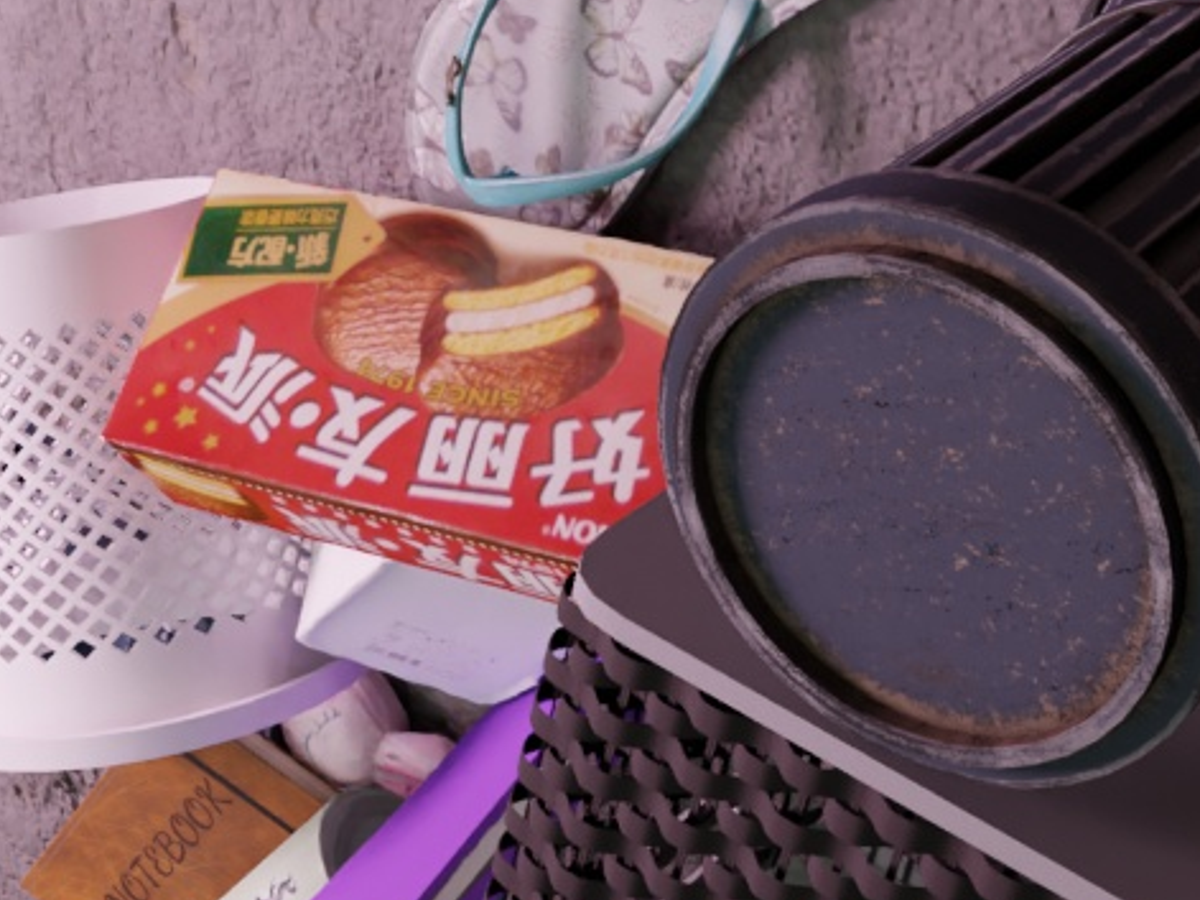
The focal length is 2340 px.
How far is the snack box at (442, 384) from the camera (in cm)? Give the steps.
Opposite edges: (137, 345), (662, 457)
Actual size ≈ 18.4 cm
Apparent size = √((662 - 137)² + (457 - 345)²) = 537 px
Depth = focal length × actual size / apparent size = 2340 × 18.4 / 537 = 80.2 cm
